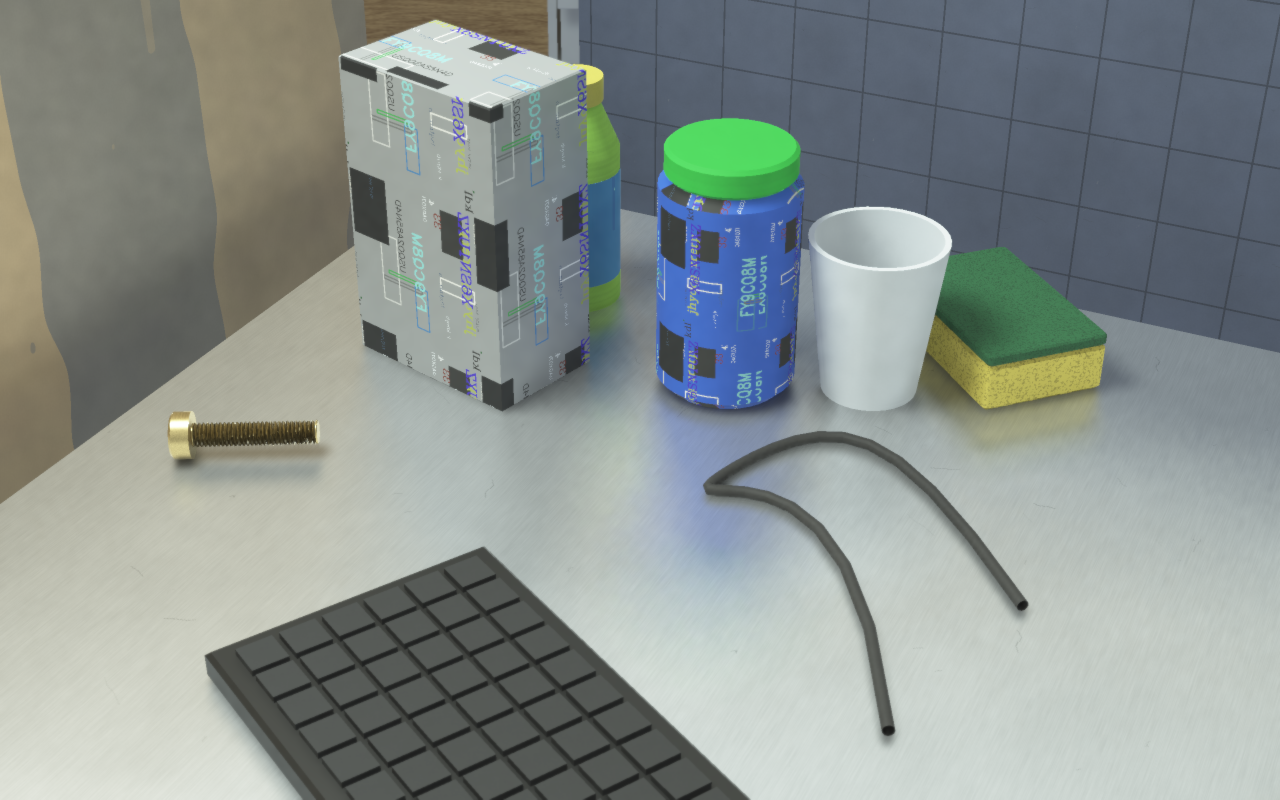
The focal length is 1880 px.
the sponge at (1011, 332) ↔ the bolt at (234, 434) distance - 383 mm
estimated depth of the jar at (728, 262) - 883 mm
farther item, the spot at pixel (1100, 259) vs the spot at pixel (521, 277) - the spot at pixel (1100, 259)
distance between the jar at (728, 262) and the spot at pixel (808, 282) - 172 mm
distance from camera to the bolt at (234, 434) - 886 mm
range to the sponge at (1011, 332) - 936 mm
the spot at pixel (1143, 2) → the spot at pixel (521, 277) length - 455 mm
